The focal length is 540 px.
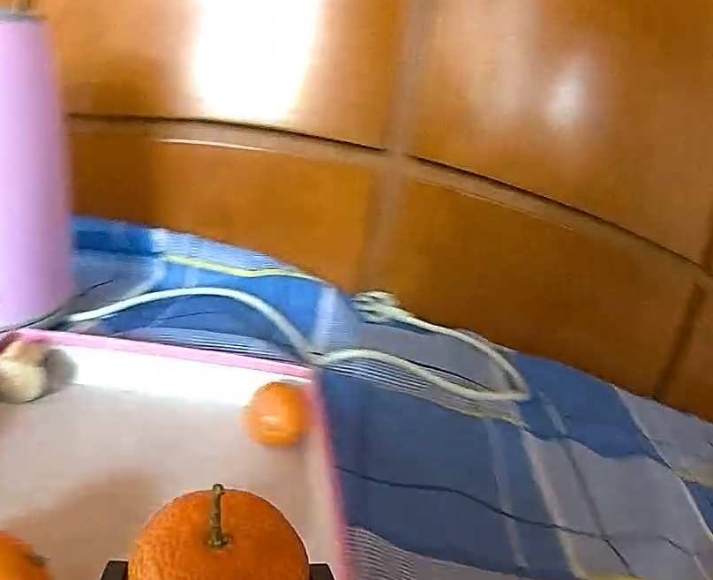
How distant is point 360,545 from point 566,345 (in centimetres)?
41.8

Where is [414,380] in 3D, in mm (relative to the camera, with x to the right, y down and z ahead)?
(43, 64, 393)

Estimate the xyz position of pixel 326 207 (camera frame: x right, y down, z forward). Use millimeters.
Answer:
(-27, -81, 525)

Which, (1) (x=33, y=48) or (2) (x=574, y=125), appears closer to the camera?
(1) (x=33, y=48)

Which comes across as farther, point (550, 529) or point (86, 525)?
point (550, 529)

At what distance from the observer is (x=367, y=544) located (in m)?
0.234

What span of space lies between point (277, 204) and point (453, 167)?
0.576ft

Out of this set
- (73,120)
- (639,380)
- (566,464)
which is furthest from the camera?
(639,380)

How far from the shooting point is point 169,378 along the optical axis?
0.299 meters

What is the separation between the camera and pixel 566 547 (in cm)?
27.5

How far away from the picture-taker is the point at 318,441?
251 millimetres

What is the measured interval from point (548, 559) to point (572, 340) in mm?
349

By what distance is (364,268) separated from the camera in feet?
1.787

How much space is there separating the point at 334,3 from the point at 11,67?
0.298 meters

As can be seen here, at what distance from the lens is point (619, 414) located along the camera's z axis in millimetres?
480

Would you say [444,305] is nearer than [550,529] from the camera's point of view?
No

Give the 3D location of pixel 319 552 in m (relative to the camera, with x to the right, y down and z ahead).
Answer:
(-0.012, 0.105, 0.200)

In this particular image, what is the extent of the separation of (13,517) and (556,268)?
0.528 meters

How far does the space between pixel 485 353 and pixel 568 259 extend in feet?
0.500

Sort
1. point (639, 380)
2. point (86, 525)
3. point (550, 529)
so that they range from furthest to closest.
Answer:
point (639, 380)
point (550, 529)
point (86, 525)

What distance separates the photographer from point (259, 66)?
482mm

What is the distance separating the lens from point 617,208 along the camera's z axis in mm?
533

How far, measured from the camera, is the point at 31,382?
0.252 m
